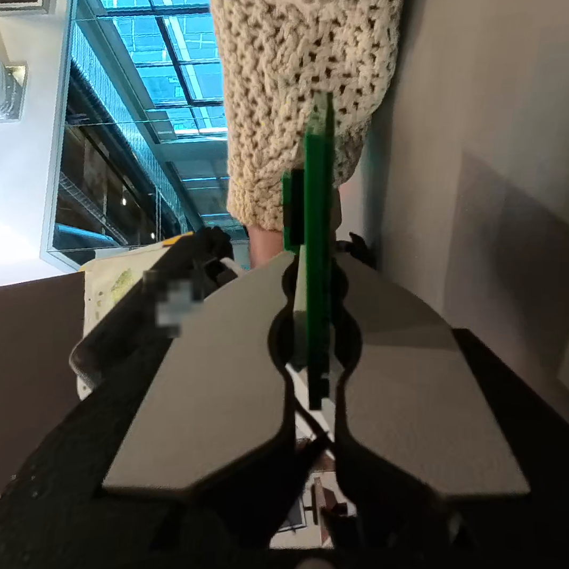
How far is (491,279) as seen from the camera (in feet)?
0.380

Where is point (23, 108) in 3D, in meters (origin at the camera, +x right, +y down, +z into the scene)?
(-1.871, -1.276, 3.277)

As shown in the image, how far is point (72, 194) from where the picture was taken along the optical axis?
4550 millimetres

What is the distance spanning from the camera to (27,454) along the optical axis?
57.5 centimetres

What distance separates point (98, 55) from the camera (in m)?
5.024

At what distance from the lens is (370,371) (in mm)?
83

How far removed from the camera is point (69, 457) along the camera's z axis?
0.070m

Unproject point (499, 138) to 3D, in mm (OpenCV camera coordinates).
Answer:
(56, -37, 106)

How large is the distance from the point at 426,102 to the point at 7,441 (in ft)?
2.161

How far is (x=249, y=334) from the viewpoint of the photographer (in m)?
0.094

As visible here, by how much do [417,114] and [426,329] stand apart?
114 millimetres

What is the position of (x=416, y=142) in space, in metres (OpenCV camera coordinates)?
(0.057, -0.059, 0.177)

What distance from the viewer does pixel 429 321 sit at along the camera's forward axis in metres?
0.095

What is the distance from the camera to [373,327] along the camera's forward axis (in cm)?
9.4
